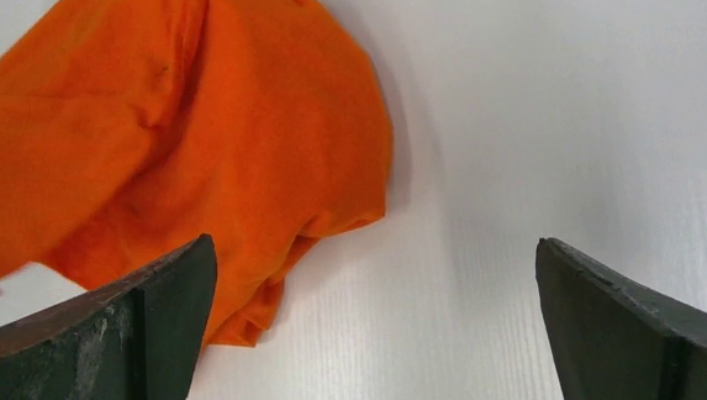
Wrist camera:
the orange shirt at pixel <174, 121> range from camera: 263 millimeters
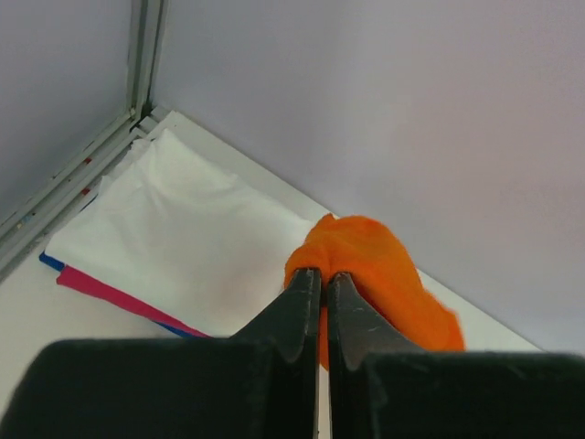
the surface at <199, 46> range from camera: 548 millimeters
